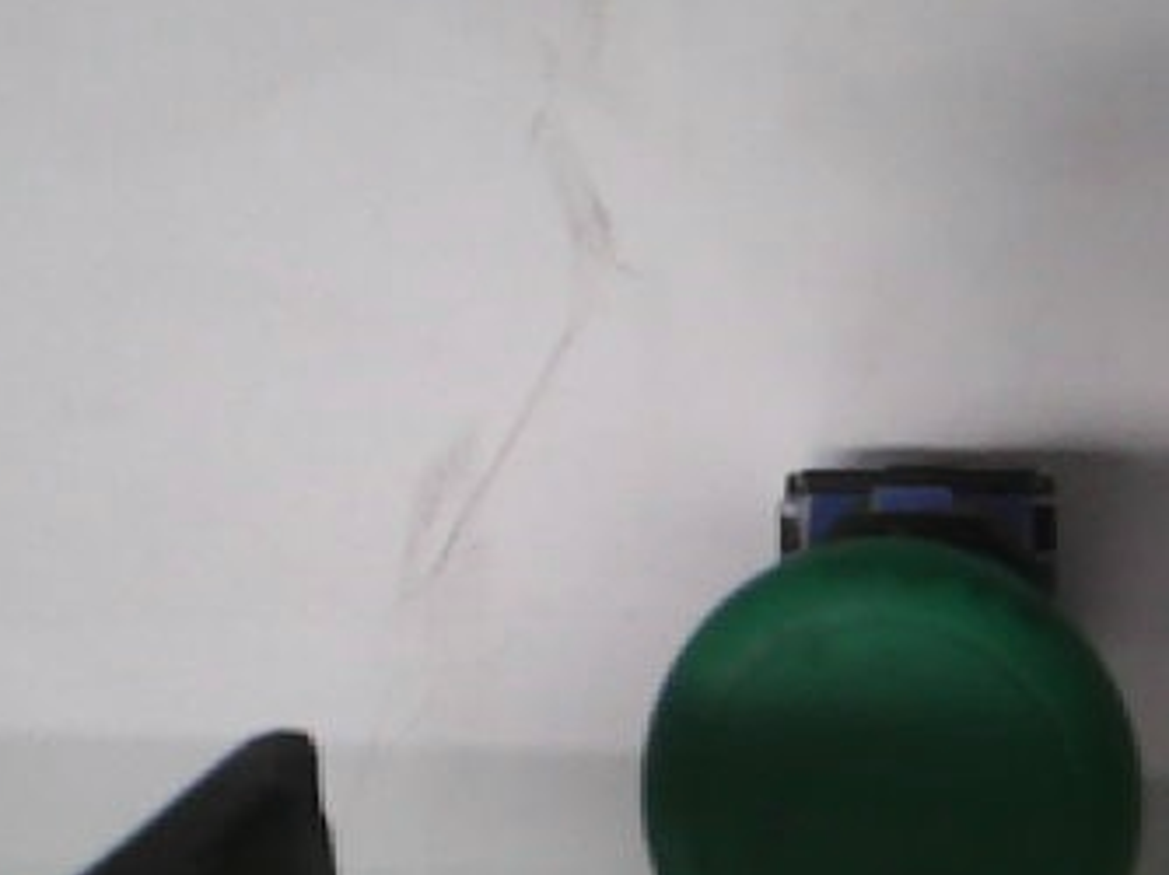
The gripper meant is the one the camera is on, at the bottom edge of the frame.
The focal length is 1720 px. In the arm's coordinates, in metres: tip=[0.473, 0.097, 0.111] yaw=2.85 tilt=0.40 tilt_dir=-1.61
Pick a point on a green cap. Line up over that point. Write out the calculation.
Green cap: pixel (897, 782)
Spot straight below the gripper: (892, 790)
Offset right in the image ≈ 0.000 m
Offset up in the image ≈ 0.000 m
Image right, in the arm's axes = (cos(yaw), sin(yaw)) = (cos(2.85), sin(2.85)) = (-0.958, 0.287)
Image up, in the arm's axes = (-sin(yaw), cos(yaw)) = (-0.287, -0.958)
Move = offset right * image right + offset up * image up = 0.000 * (-0.958, 0.287) + 0.000 * (-0.287, -0.958) = (0.000, 0.000) m
Target = tip + move = (0.473, 0.097) + (0.000, 0.000) = (0.473, 0.097) m
Distance to move = sqrt(0.000^2 + 0.000^2) = 0.000 m
Lined up before the move (within 0.02 m)? 0.000 < 0.02, so yes
